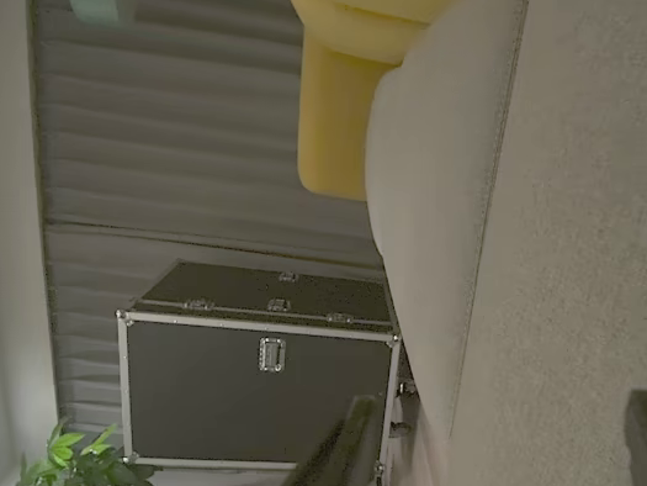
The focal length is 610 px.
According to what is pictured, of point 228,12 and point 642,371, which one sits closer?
point 642,371

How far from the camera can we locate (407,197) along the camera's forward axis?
3.103ft

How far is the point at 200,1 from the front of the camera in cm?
366.7

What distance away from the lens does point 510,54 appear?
0.575 meters

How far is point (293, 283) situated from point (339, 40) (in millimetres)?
1477

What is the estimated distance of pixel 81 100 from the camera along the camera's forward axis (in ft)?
12.479

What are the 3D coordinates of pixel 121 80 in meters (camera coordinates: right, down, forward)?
(-1.004, -0.812, 3.763)

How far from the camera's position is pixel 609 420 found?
17.6 cm

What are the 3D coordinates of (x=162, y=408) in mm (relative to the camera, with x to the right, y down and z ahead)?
(-697, 732, 2849)

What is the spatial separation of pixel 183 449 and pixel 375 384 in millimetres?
908

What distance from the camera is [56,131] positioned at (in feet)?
12.619

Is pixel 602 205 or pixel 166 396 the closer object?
pixel 602 205

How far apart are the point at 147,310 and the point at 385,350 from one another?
0.998 metres

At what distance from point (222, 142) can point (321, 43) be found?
1.164 m

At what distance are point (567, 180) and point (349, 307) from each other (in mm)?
2869

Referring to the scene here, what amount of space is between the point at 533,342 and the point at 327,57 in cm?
265.8

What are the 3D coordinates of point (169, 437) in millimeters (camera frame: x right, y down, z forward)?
(-681, 868, 2869)

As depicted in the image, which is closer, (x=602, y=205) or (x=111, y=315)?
(x=602, y=205)

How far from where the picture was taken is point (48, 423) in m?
4.112

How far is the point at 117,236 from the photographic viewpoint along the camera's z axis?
3911 mm

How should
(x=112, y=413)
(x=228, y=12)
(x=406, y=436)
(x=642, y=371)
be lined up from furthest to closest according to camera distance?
(x=112, y=413), (x=228, y=12), (x=406, y=436), (x=642, y=371)

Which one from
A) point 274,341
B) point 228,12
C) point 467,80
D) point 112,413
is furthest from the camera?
point 112,413

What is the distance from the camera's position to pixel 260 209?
381.8cm
